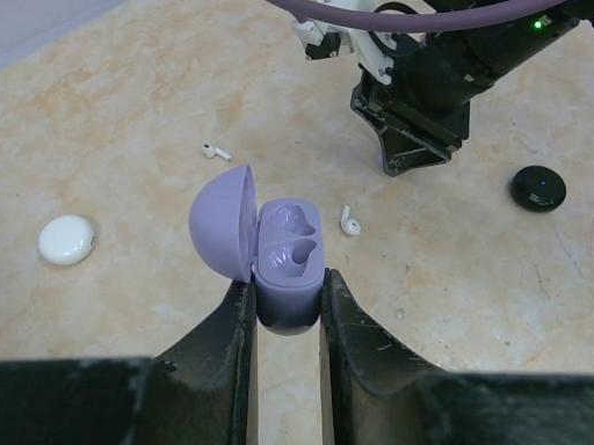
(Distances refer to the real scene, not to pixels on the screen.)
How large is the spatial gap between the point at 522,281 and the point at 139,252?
1.143 ft

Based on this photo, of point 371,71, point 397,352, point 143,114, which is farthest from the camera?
point 143,114

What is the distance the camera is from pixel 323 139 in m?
0.48

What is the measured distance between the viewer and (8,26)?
540 mm

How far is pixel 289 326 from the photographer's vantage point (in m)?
0.13

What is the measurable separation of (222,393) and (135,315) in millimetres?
345

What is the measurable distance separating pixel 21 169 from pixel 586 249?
56.5cm

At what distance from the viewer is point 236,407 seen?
8.9 cm

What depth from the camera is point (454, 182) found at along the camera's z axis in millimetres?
454

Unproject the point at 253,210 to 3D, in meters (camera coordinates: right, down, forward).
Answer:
(-0.013, -0.004, 0.139)

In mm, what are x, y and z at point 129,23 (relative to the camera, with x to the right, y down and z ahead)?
(-218, -259, 583)

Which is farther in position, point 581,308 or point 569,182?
point 569,182

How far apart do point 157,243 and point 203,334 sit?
0.35 metres

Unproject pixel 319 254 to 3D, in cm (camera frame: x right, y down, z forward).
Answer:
(0.7, 0.9, 13.3)

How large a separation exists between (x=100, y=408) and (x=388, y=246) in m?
0.40

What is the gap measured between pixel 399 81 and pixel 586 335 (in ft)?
0.86

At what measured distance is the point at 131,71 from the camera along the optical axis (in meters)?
0.54

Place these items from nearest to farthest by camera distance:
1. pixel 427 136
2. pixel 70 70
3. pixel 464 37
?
pixel 464 37 < pixel 427 136 < pixel 70 70

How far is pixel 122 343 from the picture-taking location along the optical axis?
379mm

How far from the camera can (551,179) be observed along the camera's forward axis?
1.417 feet

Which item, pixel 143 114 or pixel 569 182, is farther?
pixel 143 114

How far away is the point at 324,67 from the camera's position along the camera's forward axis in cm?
53.7
